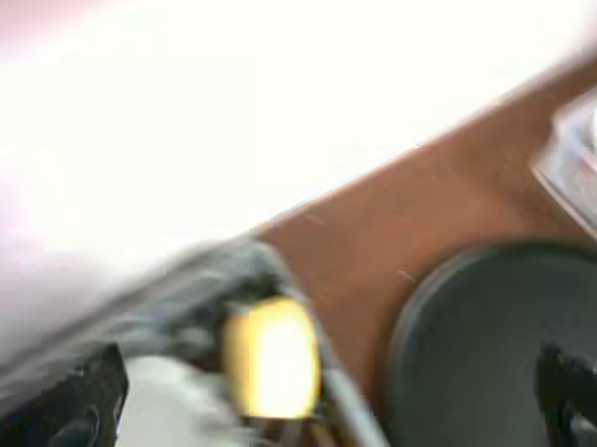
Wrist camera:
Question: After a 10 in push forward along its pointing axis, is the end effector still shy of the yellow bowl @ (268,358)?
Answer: no

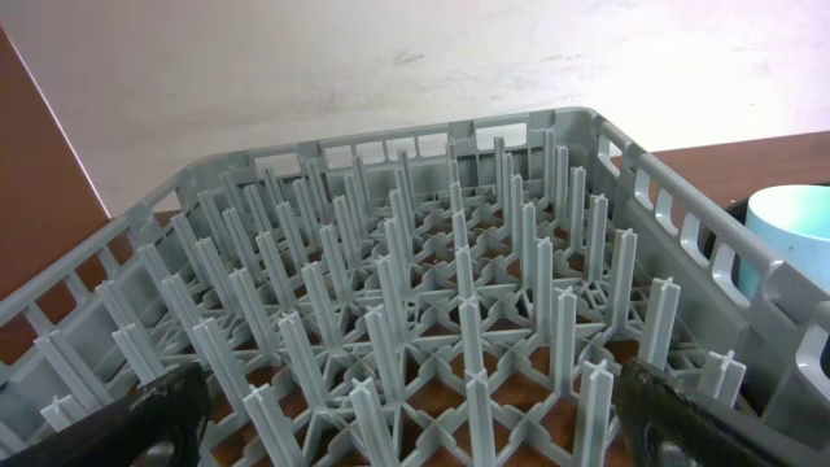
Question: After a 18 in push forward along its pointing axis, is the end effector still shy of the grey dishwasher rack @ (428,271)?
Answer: no

